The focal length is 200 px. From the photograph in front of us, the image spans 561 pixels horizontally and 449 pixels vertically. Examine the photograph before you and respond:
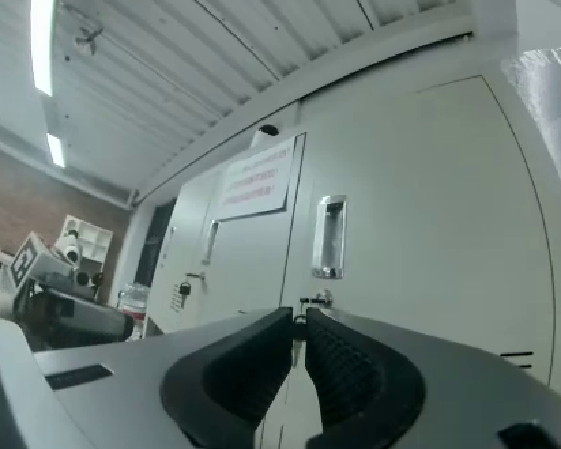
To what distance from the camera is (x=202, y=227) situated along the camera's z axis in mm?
505

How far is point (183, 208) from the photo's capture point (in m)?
0.659

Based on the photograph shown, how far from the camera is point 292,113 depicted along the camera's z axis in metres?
1.236

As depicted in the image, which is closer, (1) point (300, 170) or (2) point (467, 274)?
(2) point (467, 274)

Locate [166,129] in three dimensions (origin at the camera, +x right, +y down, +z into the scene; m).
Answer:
(-1.292, -1.026, 2.038)

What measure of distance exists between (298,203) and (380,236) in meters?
0.135

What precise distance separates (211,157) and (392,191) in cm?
204.9

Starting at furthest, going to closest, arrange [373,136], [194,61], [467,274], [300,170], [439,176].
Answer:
[194,61], [300,170], [373,136], [439,176], [467,274]

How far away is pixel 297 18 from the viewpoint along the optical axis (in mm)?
858

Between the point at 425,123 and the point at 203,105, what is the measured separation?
193.6 centimetres

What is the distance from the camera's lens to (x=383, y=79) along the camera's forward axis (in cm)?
84.4

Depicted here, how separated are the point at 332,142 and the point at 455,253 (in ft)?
0.759

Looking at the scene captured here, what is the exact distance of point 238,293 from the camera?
13.14 inches

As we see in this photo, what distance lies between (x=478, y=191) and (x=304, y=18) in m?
1.353

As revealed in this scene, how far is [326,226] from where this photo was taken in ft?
0.850

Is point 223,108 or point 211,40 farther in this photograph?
point 223,108

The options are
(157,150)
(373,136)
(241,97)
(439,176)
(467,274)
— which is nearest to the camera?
(467,274)

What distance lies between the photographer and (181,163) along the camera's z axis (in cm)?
235.1

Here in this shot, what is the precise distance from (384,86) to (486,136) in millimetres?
959

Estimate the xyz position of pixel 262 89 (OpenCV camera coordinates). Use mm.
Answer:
(-164, -1046, 1409)

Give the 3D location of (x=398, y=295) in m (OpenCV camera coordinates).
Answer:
(0.112, 0.071, 0.176)

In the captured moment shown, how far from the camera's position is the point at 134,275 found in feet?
11.148

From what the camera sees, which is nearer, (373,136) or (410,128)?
(410,128)
